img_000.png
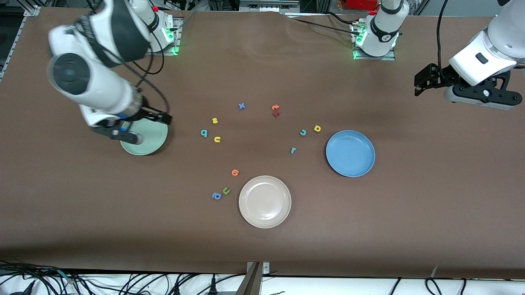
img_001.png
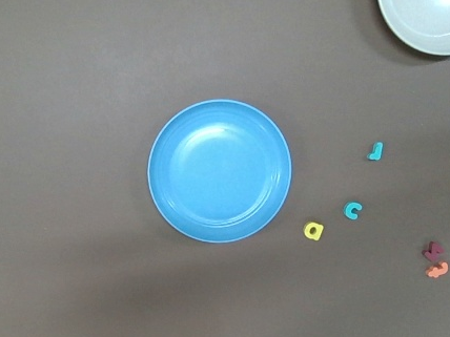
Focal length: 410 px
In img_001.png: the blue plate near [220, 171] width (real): 0.197 m.
